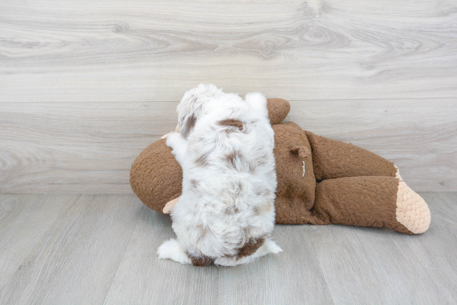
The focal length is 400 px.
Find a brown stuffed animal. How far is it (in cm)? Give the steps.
Location: (305, 180)
Endpoints: (132, 164), (426, 203)
Span in pixels = √((426 − 132)² + (203 − 164)²) = 297 px
Real span ≈ 53.4 cm
Distance = focal length × real span ÷ span in pixels = 400 × 53.4 ÷ 297 = 71.9 cm
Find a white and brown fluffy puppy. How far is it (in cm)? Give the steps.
Location: (223, 179)
Endpoints: (220, 264), (225, 93)
Span in pixels = √((225 − 220)² + (264 − 93)²) = 171 px
Real span ≈ 26.2 cm
Distance = focal length × real span ÷ span in pixels = 400 × 26.2 ÷ 171 = 61.3 cm
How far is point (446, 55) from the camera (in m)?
0.769
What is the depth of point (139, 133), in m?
0.820
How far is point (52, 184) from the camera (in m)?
0.868
